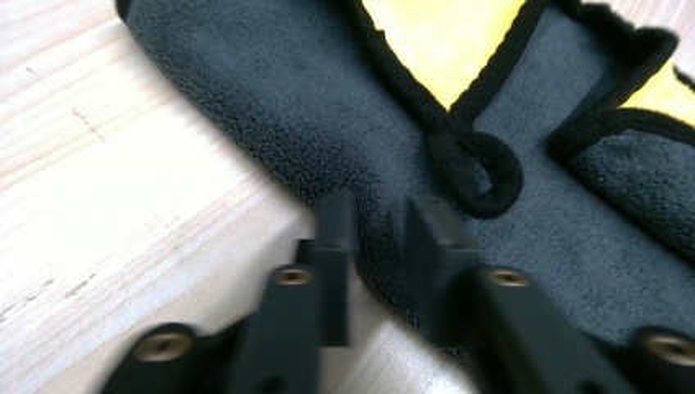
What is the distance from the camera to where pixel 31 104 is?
125mm

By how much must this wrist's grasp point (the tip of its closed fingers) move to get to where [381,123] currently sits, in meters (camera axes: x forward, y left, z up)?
(0.001, -0.001, 0.030)

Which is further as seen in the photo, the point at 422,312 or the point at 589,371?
the point at 422,312

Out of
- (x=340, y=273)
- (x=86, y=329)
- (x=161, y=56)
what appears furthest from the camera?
(x=161, y=56)

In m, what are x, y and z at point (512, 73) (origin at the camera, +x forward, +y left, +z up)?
(0.148, -0.070, 0.051)

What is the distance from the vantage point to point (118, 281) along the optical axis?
10.3cm

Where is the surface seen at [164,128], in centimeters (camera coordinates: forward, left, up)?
(12.8, 6.5, 2.4)

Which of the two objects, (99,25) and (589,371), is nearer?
(589,371)

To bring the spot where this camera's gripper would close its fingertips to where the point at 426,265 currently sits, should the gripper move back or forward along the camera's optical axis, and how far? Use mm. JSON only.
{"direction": "back", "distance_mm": 33}

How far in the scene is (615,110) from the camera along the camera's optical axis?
12.5 cm

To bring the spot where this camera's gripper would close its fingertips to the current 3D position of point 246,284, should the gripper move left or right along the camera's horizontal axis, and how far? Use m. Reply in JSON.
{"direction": "left", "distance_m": 0.041}

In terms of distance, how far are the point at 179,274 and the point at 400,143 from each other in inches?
3.07

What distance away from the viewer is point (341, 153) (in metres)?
0.100

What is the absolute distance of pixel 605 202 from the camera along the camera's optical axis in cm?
13.2

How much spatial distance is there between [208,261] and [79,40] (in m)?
0.109

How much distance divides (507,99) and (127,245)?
0.143 metres

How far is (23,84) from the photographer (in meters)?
0.128

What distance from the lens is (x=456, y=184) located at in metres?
0.099

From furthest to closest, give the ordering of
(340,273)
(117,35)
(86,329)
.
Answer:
1. (117,35)
2. (86,329)
3. (340,273)

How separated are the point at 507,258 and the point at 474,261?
31mm

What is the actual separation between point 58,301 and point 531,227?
0.137 m

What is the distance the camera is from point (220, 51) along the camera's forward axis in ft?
0.375

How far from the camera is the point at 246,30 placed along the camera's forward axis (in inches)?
4.91

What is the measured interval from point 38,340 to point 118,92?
3.39 inches

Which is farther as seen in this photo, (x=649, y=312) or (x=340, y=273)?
(x=649, y=312)

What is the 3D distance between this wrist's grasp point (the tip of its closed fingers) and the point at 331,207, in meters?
0.028

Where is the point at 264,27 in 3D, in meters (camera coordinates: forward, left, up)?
(0.128, 0.029, 0.061)
